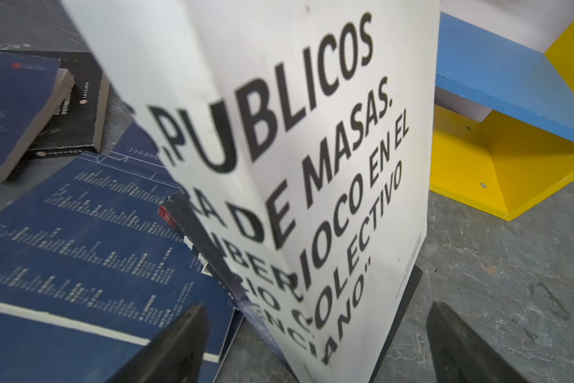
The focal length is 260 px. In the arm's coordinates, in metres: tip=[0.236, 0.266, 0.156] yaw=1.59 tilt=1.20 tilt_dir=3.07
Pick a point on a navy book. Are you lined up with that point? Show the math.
Navy book: pixel (16, 90)
Going straight down, the gripper lands at: (313, 318)
Error right in the picture: about -0.277 m
Error up in the picture: about 0.201 m
Picture right, in the arm's axes = (cos(yaw), sin(yaw)) = (cos(1.59), sin(1.59)) = (-0.019, 1.000)
Picture up, in the arm's axes = (-sin(yaw), cos(yaw)) = (-1.000, -0.019)
Move = error right * picture right + error up * picture up = -0.277 * (-0.019, 1.000) + 0.201 * (-1.000, -0.019) = (-0.196, -0.281) m
New position = tip + move = (0.236, 0.266) + (-0.196, -0.281) = (0.040, -0.015) m
Distance to move = sqrt((-0.196)^2 + (-0.281)^2) = 0.343 m
Lined up (within 0.02 m)? 0.343 >= 0.02, so no
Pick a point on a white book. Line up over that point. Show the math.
White book: pixel (265, 53)
Going straight down, the gripper lands at: (313, 318)
Error right in the picture: about -0.027 m
Error up in the picture: about 0.029 m
Picture right, in the arm's axes = (cos(yaw), sin(yaw)) = (cos(1.59), sin(1.59)) = (-0.019, 1.000)
Picture up, in the arm's axes = (-sin(yaw), cos(yaw)) = (-1.000, -0.019)
Move = error right * picture right + error up * picture up = -0.027 * (-0.019, 1.000) + 0.029 * (-1.000, -0.019) = (-0.028, -0.028) m
New position = tip + move = (0.236, 0.266) + (-0.028, -0.028) = (0.208, 0.238) m
Distance to move = sqrt((-0.028)^2 + (-0.028)^2) = 0.040 m
Lined up before moving (within 0.02 m)? 0.040 >= 0.02, so no
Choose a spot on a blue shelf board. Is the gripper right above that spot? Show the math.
Blue shelf board: pixel (494, 71)
Going straight down, the gripper lands at: (313, 318)
Error right in the picture: about 0.214 m
Error up in the picture: about 0.252 m
Picture right, in the arm's axes = (cos(yaw), sin(yaw)) = (cos(1.59), sin(1.59)) = (-0.019, 1.000)
Picture up, in the arm's axes = (-sin(yaw), cos(yaw)) = (-1.000, -0.019)
Move = error right * picture right + error up * picture up = 0.214 * (-0.019, 1.000) + 0.252 * (-1.000, -0.019) = (-0.256, 0.209) m
New position = tip + move = (0.236, 0.266) + (-0.256, 0.209) = (-0.020, 0.475) m
Distance to move = sqrt((-0.256)^2 + 0.209^2) = 0.330 m
Lined up (within 0.02 m)? 0.330 >= 0.02, so no
